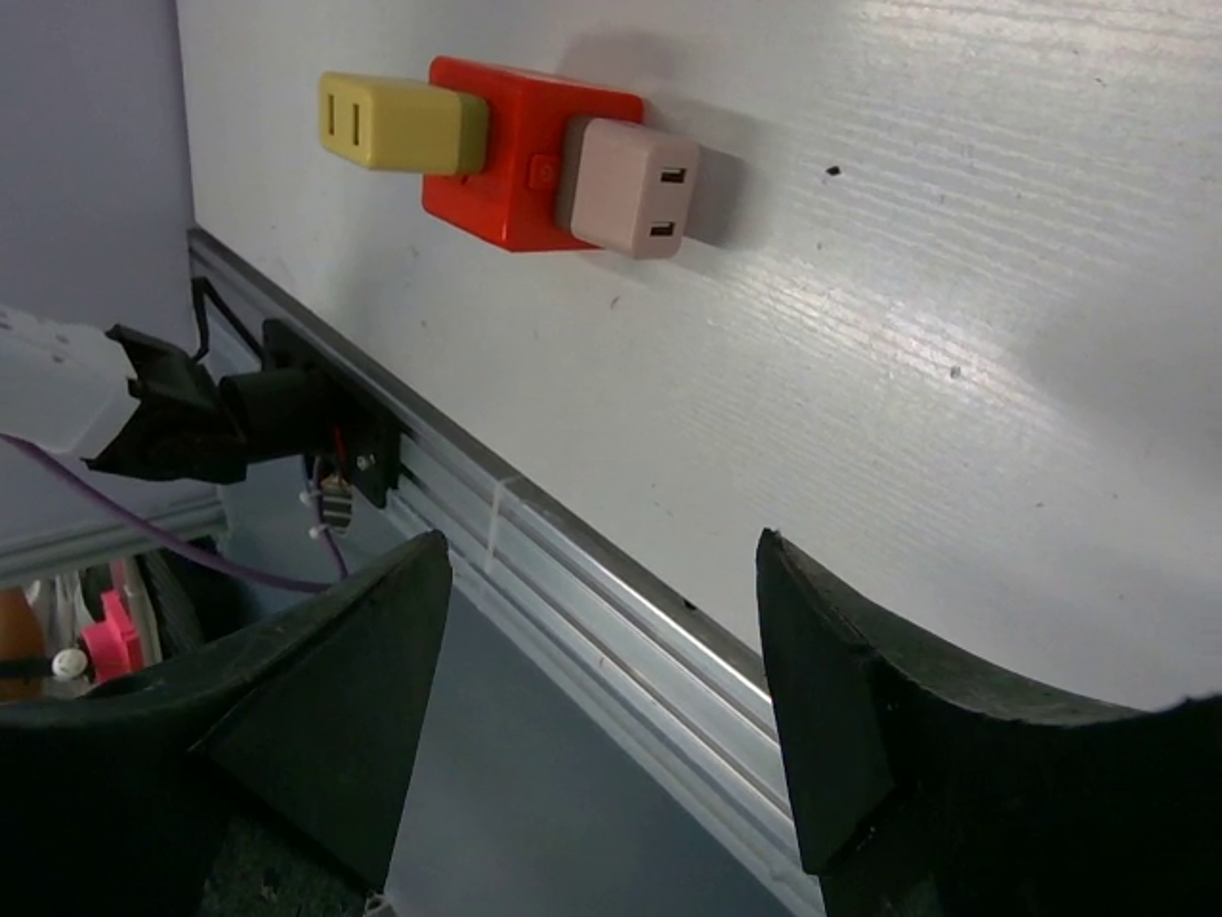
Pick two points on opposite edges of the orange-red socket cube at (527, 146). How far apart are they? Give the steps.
Real size ≈ 5.9 cm
Edges: (509, 248), (540, 73)
Size in pixels = √((540 - 509)² + (248 - 73)²) = 178 px
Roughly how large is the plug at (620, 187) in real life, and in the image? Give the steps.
Real size ≈ 4.7 cm
Edges: (563, 175), (690, 202)
Size in pixels = √((690 - 563)² + (202 - 175)²) = 130 px
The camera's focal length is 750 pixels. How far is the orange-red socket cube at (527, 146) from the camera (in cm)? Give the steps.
Depth = focal length · real size / size in pixels = 750 · 5.9 / 178 = 24.9 cm
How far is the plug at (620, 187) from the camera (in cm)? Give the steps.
Depth = focal length · real size / size in pixels = 750 · 4.7 / 130 = 27.1 cm
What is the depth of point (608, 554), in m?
0.36
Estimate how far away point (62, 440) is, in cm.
39.6
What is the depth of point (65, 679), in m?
1.27
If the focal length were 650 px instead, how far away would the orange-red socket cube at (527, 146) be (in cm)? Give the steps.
Depth = focal length · real size / size in pixels = 650 · 5.9 / 178 = 21.5 cm
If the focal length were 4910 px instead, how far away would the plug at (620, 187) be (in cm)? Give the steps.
Depth = focal length · real size / size in pixels = 4910 · 4.7 / 130 = 177.5 cm
